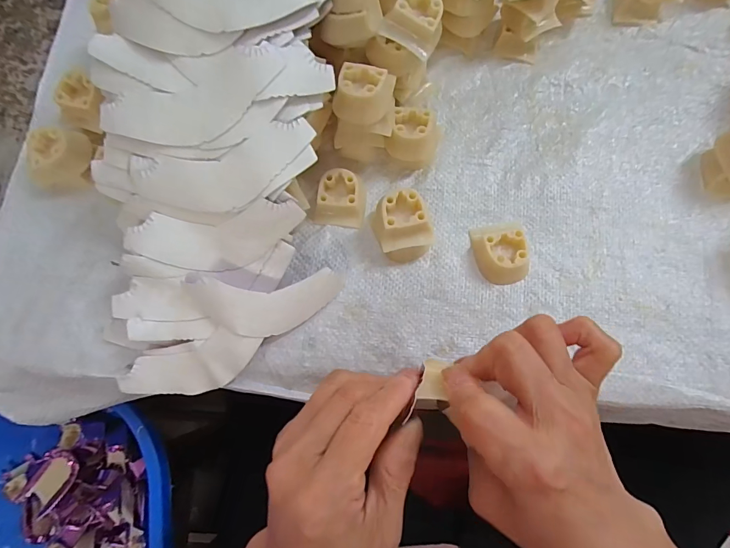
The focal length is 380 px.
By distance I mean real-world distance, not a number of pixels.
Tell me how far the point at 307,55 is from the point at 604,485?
0.913 feet

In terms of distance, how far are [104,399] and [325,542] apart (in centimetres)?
24.3

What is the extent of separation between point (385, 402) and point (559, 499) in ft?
0.266

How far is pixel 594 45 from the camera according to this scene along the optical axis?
333 millimetres

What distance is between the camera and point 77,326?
0.912 feet

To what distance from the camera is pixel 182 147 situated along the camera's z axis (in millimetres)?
244

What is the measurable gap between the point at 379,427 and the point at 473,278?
149mm

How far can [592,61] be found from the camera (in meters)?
0.326

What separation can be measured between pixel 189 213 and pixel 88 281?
0.345ft

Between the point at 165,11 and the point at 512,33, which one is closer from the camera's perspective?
the point at 165,11

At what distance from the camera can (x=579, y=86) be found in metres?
0.320

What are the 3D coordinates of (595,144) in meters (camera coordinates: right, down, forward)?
(0.187, -0.104, 0.303)

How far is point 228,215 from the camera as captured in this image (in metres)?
0.248

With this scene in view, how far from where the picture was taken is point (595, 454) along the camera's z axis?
163 millimetres

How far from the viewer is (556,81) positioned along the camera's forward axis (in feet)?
1.057

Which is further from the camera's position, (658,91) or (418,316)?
(658,91)

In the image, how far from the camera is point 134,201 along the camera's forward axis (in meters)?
0.263

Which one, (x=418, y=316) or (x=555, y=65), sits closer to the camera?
(x=418, y=316)

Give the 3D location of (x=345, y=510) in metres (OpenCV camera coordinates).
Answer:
(-0.007, 0.097, 0.155)

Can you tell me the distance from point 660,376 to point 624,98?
0.226 metres

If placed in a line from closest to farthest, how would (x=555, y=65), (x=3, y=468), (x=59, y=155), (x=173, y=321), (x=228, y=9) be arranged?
1. (x=228, y=9)
2. (x=173, y=321)
3. (x=59, y=155)
4. (x=555, y=65)
5. (x=3, y=468)

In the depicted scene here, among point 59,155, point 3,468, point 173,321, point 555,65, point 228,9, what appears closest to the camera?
point 228,9

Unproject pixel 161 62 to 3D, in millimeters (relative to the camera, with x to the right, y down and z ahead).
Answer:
(-122, -127, 240)
